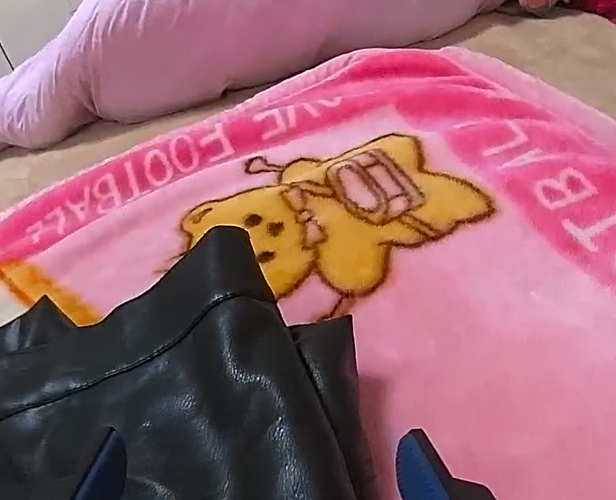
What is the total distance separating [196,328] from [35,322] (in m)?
0.160

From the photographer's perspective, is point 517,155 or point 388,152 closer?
point 517,155

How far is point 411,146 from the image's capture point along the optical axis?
14.76 inches

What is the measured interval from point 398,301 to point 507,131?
196 millimetres

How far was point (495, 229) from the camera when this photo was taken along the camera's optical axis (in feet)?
0.904

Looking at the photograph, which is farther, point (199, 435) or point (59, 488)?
point (199, 435)

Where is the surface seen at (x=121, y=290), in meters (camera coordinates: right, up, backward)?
(-0.136, -0.028, -0.336)

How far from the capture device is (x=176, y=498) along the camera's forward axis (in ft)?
0.472

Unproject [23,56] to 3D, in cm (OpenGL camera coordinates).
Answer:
(-142.0, 106.0, -204.3)

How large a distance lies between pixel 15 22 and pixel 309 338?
2.579m

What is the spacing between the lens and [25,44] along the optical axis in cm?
201.8

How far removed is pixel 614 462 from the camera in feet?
0.490

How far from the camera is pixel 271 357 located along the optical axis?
0.171 m

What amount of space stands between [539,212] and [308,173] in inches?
7.22

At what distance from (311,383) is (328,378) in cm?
1.4

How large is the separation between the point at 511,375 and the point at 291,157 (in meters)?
0.279

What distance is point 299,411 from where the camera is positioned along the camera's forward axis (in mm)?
154

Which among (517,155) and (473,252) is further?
(517,155)

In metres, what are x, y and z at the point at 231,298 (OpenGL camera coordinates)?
(-0.030, -0.019, -0.189)

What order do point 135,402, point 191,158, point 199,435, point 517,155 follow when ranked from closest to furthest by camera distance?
point 199,435 < point 135,402 < point 517,155 < point 191,158

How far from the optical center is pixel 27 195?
2.098 ft

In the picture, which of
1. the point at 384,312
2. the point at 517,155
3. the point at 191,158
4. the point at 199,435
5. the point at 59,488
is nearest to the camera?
the point at 59,488

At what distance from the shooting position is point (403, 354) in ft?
0.743
